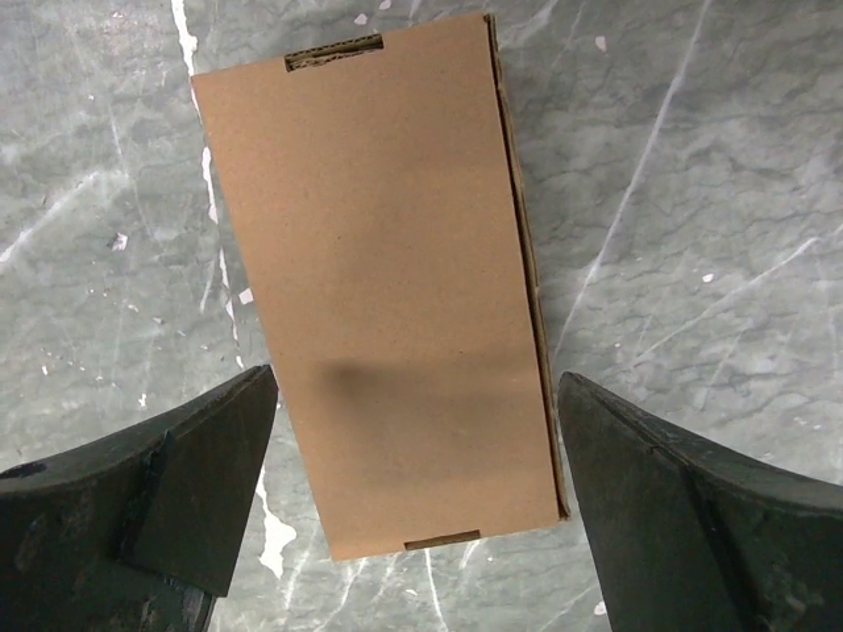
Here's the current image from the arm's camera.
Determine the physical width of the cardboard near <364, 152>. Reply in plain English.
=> I'd put it at 0.093m.
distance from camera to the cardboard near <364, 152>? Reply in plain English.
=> About 0.160m.
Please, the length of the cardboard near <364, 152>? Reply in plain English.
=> around 0.178m
